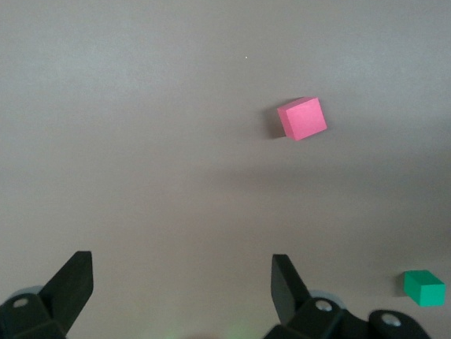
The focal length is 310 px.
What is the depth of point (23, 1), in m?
0.55
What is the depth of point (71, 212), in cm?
63.4
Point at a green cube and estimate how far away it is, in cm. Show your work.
Position in the image: (423, 286)
Endpoints: (424, 270), (424, 306)
Size in pixels = 306 - 270 = 36 px
Physical size ~ 7.2 cm
Distance from the camera = focal length * physical size / size in pixels = 310 * 7.2 / 36 = 62.0 cm
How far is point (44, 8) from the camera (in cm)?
55.1
